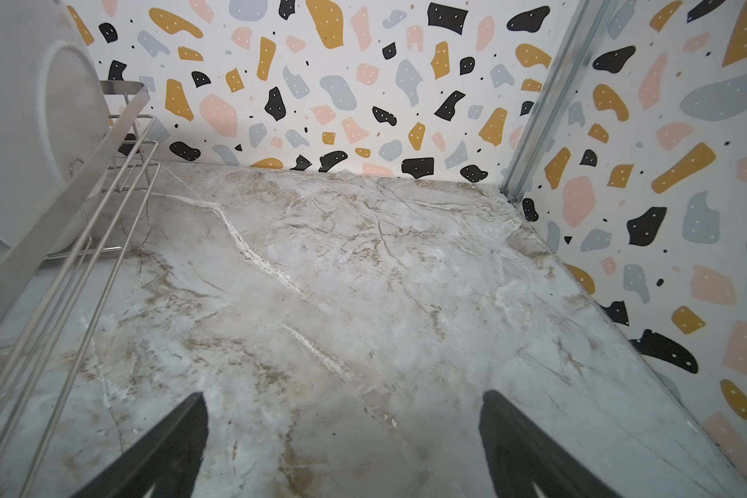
how much further does the gripper need to advance to be level with the dish rack at <23, 258>
Answer in a sentence.
In the gripper's forward direction, the gap from the tips to the dish rack at <23, 258> measures 4.1 cm.
Determine whether the dish rack at <23, 258> is positioned to the right of the gripper in the frame. Answer yes or no.
no
As viewed from the wrist camera, by how much is the dish rack at <23, 258> above or below the gripper's line? Answer in a sentence.
Aligning the fingers with the dish rack at <23, 258>, as seen in the wrist camera, takes a vertical move of 3.2 cm up.
